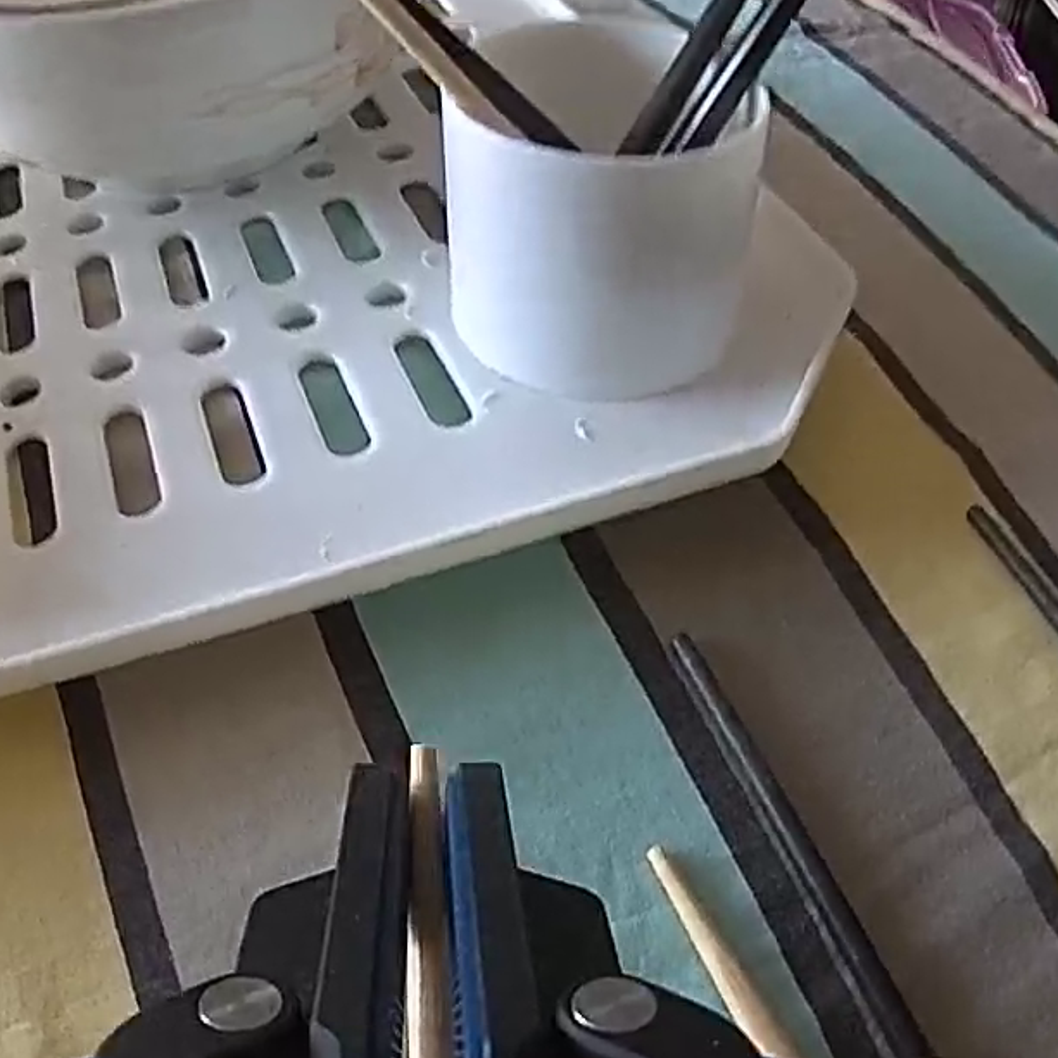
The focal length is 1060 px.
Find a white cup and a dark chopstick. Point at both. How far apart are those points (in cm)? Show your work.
White cup: pixel (594, 275), depth ≈ 20.1 cm
Dark chopstick: pixel (708, 26), depth ≈ 20.8 cm
Gap across the image ≈ 6.7 cm
Depth gap = 20.8 - 20.1 = 0.7 cm
Distance = √(gap across the image² + depth gap²) = √(6.7² + 0.7²) = 6.7 cm
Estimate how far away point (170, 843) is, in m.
0.175
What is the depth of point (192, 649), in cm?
20.0
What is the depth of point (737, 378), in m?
0.227
